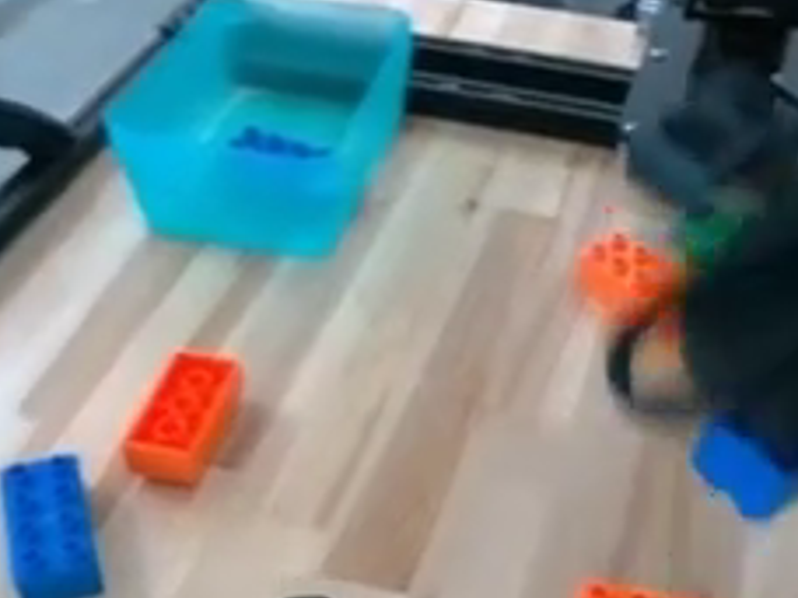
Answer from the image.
Q1. If a visual-servo error is the red-orange block @ column 176, row 438's pixel position minus the blue brick @ column 43, row 484's, does the x part of that error point left or right? Format: JSON
A1. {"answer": "right"}

Q2. Which sideways nudge to the red-orange block @ column 176, row 438 is the risky one with the blue brick @ column 43, row 484 nearby, left or right from the camera's view? Format: JSON
A2. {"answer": "left"}

